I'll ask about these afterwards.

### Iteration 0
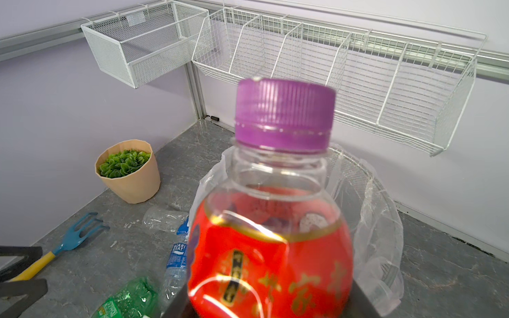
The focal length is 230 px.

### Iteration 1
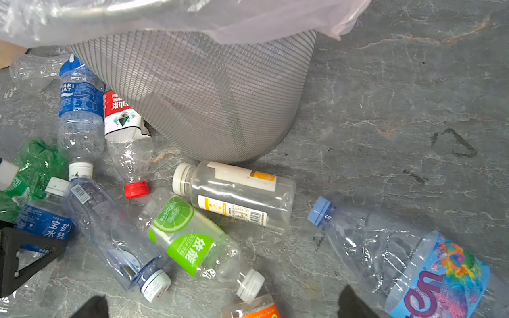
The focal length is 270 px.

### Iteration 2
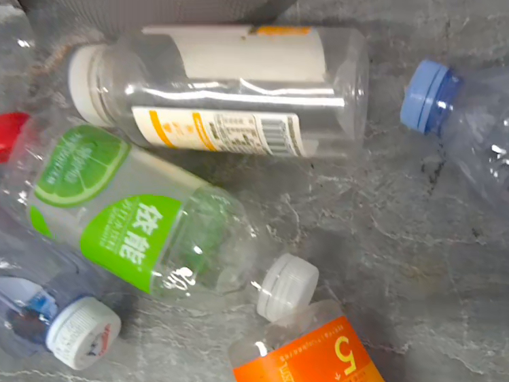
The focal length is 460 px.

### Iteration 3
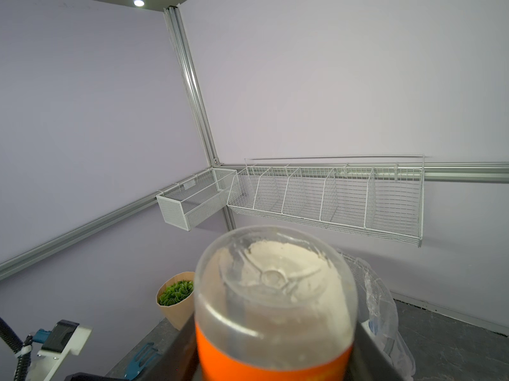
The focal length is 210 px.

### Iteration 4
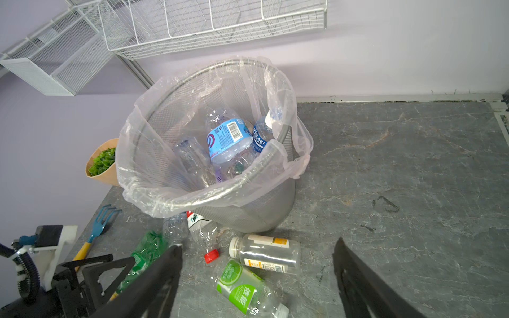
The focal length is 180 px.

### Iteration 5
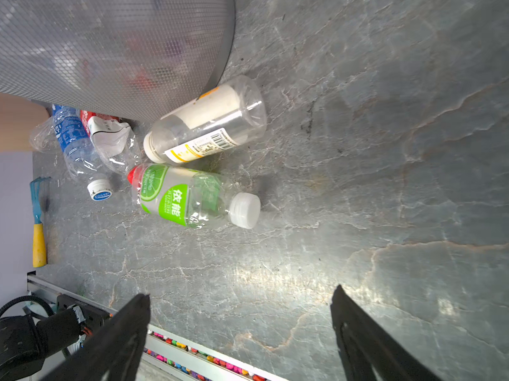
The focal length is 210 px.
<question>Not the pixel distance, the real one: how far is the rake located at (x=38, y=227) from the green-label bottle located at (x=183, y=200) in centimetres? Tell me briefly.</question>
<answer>Around 54.8 centimetres, point to point.</answer>
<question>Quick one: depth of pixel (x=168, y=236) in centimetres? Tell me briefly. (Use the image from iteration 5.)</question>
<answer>The camera is 30.6 centimetres from pixel (x=168, y=236).</answer>
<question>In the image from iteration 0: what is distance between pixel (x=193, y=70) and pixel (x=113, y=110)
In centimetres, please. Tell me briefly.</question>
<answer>I'd say 29.1 centimetres.</answer>
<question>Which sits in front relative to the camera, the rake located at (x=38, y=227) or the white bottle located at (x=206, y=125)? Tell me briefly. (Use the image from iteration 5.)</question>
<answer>The white bottle is nearer the lens.</answer>
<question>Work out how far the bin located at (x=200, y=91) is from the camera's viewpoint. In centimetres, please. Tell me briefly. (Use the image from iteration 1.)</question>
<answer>It's about 20.0 centimetres away.</answer>
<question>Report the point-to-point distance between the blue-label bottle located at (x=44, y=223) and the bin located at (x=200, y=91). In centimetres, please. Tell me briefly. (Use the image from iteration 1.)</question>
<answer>Estimated: 29.1 centimetres.</answer>
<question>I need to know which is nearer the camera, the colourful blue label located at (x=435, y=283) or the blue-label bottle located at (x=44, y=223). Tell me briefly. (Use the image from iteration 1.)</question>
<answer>It's the colourful blue label.</answer>
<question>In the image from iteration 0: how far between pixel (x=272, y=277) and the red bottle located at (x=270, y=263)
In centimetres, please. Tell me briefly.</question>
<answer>Approximately 0.3 centimetres.</answer>
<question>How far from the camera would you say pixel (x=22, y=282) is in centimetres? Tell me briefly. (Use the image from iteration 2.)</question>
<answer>24.7 centimetres from the camera.</answer>
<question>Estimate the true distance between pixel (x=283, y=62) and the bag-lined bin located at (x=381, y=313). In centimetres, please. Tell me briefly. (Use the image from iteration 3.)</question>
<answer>60.4 centimetres</answer>
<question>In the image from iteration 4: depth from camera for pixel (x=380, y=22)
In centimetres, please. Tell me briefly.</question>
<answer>Depth: 42.3 centimetres.</answer>
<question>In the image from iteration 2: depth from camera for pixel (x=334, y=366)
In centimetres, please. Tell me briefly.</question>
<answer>About 19.0 centimetres.</answer>
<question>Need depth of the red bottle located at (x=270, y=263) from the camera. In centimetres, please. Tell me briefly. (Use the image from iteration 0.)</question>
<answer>It's roughly 6.0 centimetres from the lens.</answer>
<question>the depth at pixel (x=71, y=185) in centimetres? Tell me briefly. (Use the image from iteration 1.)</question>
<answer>About 33.8 centimetres from the camera.</answer>
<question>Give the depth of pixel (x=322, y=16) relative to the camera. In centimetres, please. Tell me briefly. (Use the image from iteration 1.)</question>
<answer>Roughly 17.3 centimetres.</answer>
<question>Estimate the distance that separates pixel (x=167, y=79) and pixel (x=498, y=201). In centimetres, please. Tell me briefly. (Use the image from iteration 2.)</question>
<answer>Straight line: 16.5 centimetres.</answer>
